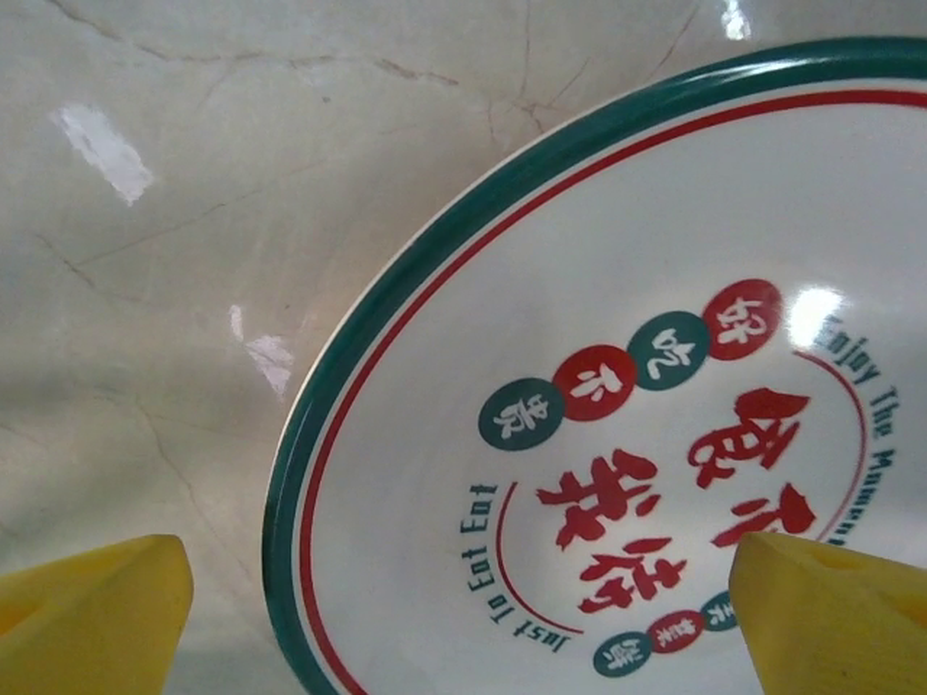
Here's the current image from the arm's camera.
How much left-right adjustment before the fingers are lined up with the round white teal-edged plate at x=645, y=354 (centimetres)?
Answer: 3.4 cm to the right
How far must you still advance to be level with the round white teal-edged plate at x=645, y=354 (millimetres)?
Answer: 25 mm
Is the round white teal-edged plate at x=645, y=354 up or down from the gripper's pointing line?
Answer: up
